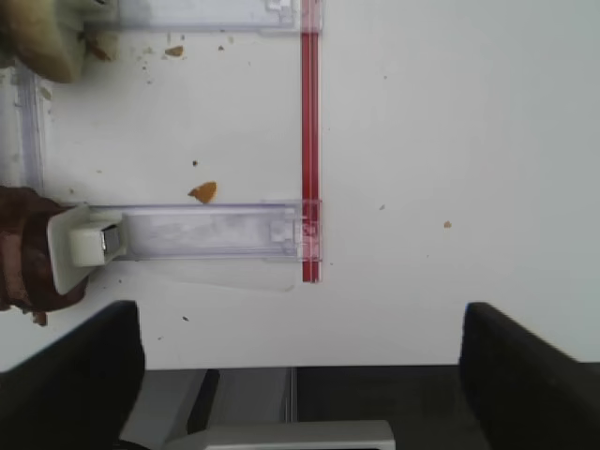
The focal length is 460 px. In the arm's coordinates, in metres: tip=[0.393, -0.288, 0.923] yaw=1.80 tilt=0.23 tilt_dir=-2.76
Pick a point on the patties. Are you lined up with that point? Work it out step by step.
Patties: at (23, 247)
Where the gripper would land: (309, 223)
Error right in the image: about -0.135 m
Error up in the image: about -0.002 m
Image right, in the arm's axes = (cos(yaw), sin(yaw)) = (cos(1.80), sin(1.80)) = (-0.227, 0.974)
Image up, in the arm's axes = (-sin(yaw), cos(yaw)) = (-0.974, -0.227)
Move = error right * image right + error up * image up = -0.135 * (-0.227, 0.974) + (-0.002) * (-0.974, -0.227) = (0.033, -0.131) m
Target = tip + move = (0.393, -0.288) + (0.033, -0.131) = (0.426, -0.419) m
Length of the move = sqrt(0.033^2 + (-0.131)^2) = 0.135 m
Lined up (within 0.02 m)? 0.135 >= 0.02, so no
